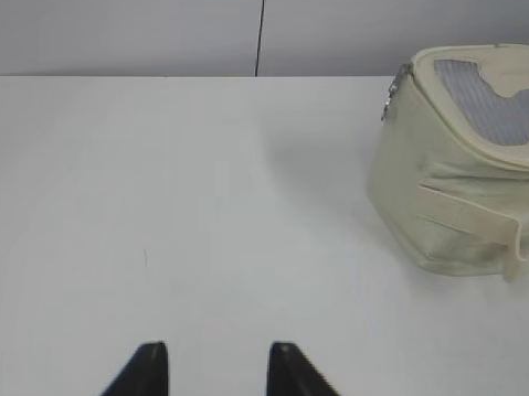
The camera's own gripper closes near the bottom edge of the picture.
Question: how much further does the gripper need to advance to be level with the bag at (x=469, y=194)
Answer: 21.7 centimetres

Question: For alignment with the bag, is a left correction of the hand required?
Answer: No

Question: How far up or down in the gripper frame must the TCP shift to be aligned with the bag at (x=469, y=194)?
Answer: 2.1 centimetres down

